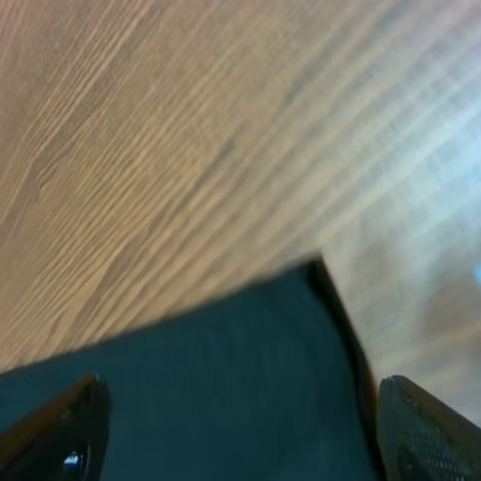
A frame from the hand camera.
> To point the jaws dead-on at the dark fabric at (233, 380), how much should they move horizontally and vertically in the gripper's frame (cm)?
left by 0.5 cm, then down by 8.1 cm
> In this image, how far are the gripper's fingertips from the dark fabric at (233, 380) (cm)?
12.5 cm
